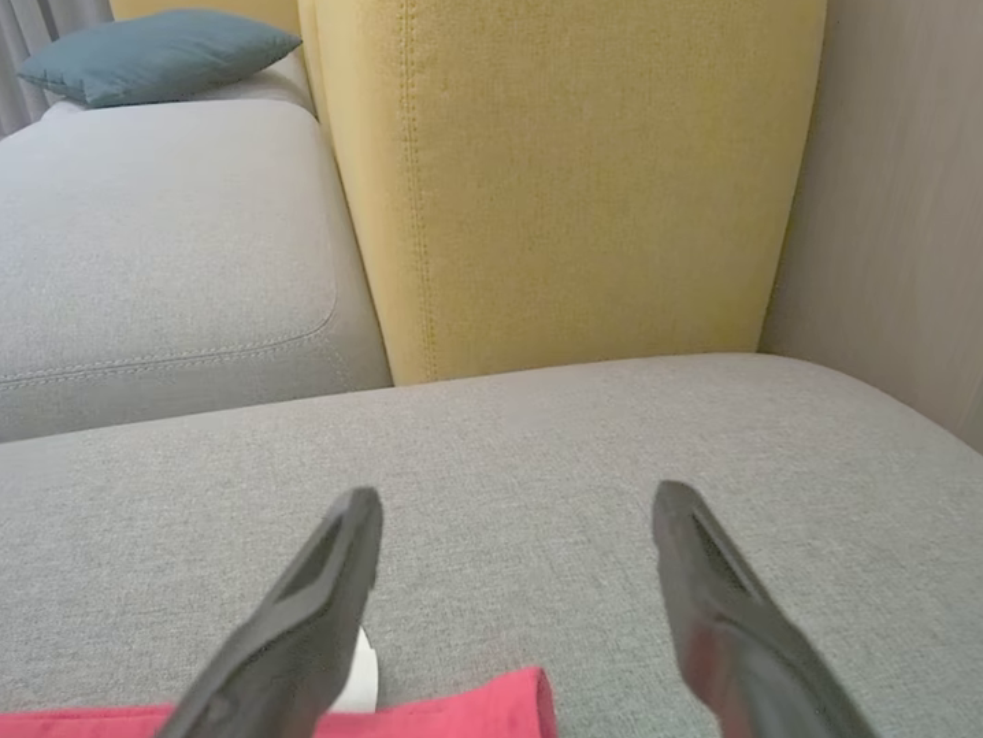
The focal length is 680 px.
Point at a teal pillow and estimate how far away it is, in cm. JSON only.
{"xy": [144, 60], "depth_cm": 131.9}
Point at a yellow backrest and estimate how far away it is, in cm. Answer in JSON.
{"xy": [564, 51], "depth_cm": 39.1}
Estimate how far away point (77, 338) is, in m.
0.49
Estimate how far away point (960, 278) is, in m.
0.40
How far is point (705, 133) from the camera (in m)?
0.44
